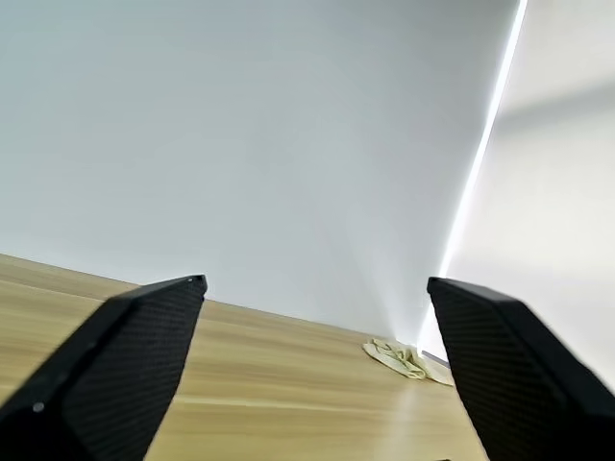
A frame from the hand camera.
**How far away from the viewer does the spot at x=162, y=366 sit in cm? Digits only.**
7.5

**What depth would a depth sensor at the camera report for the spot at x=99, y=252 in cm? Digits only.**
57.0

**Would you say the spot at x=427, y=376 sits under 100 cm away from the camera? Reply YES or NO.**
YES

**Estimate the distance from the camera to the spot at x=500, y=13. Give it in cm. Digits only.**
89.6

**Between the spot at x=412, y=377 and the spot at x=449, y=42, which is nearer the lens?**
spot at x=412, y=377

